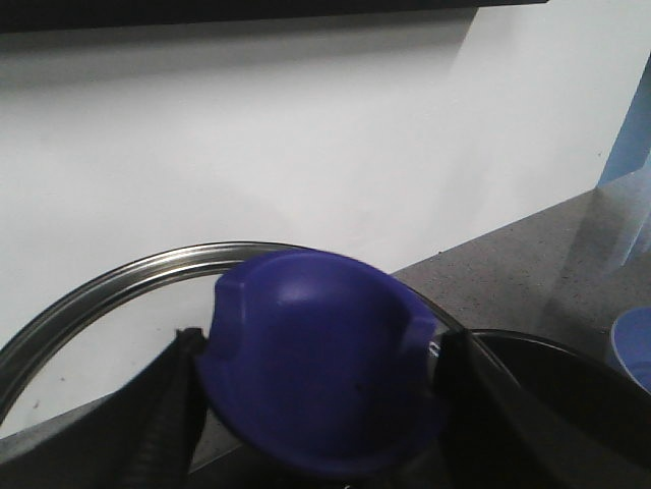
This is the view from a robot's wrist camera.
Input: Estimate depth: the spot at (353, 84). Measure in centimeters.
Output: The camera is 41.5 cm from the spot at (353, 84).
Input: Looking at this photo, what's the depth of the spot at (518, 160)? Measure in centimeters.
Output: It's roughly 62.8 cm from the lens.
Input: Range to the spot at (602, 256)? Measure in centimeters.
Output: I'd estimate 64.1 cm.
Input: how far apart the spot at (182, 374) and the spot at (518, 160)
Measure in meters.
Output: approx 0.608 m
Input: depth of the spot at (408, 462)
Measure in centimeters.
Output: It's about 9.7 cm away.
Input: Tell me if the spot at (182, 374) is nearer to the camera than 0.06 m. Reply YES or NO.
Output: NO
